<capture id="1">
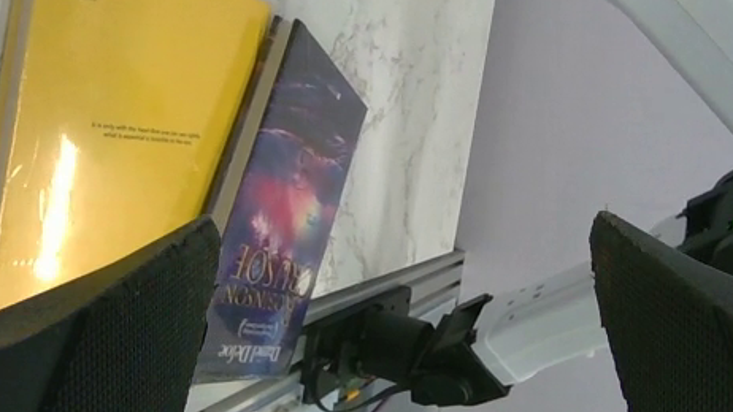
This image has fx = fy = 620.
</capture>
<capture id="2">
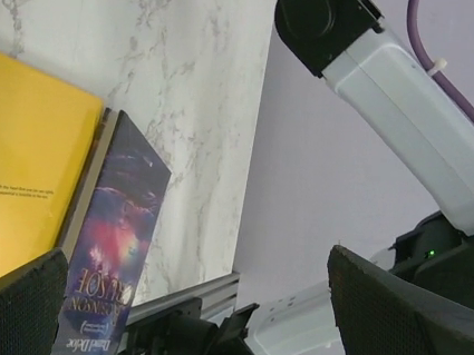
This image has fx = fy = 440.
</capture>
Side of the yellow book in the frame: left.
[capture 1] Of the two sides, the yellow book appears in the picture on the left.
